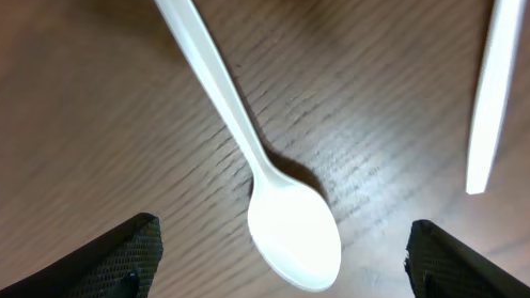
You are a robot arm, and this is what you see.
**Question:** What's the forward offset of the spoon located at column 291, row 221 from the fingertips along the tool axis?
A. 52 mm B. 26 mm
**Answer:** A. 52 mm

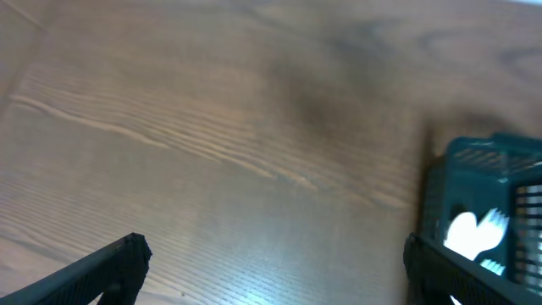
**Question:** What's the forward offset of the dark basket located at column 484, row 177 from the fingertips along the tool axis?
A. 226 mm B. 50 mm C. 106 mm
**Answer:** A. 226 mm

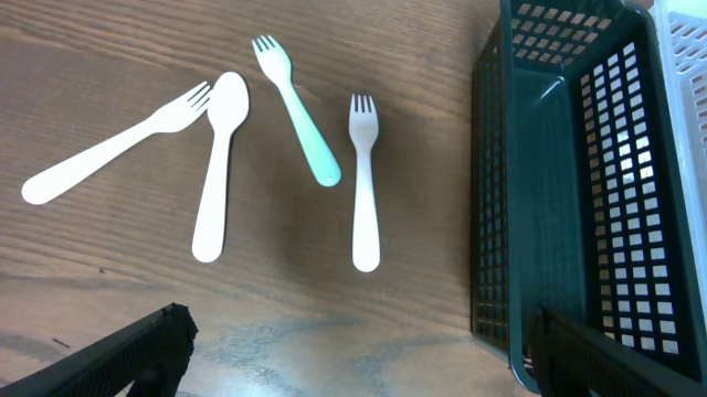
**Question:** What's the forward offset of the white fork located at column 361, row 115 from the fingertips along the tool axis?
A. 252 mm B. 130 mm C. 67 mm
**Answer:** A. 252 mm

